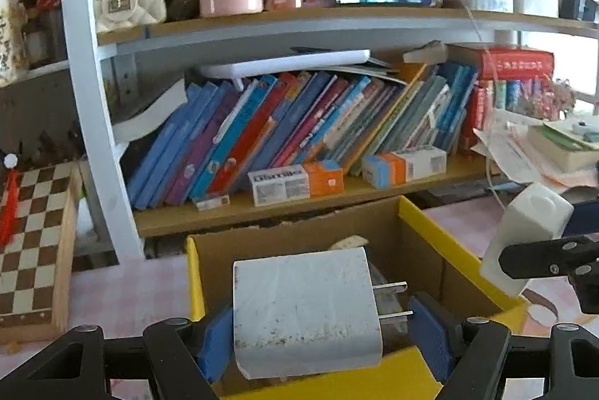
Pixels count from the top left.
the box located at (307, 180) actual length (cm) = 14.6
the box located at (307, 180) width (cm) = 5.7
camera-to-box located at (307, 180) distance (cm) = 64.7
